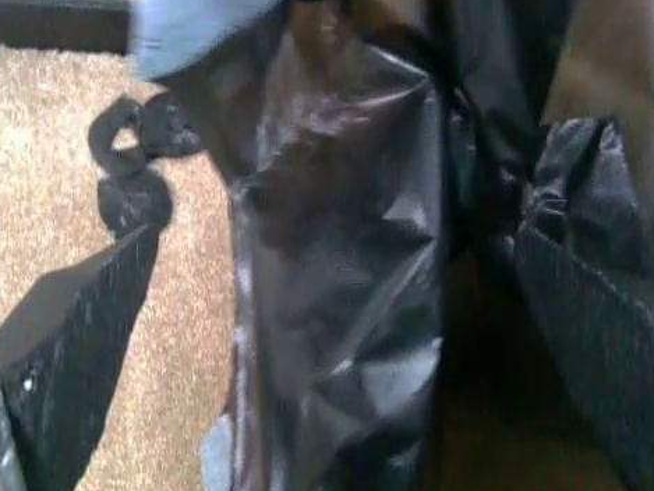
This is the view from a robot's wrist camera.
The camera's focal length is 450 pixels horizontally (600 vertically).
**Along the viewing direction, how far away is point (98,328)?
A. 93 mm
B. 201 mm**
A. 93 mm

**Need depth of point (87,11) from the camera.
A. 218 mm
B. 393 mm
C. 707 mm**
B. 393 mm

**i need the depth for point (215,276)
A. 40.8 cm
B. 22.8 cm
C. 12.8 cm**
A. 40.8 cm

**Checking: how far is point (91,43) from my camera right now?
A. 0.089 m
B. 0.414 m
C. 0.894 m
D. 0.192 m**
B. 0.414 m

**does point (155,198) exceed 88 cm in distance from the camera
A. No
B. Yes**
A. No

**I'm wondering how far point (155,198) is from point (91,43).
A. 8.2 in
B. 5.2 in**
B. 5.2 in

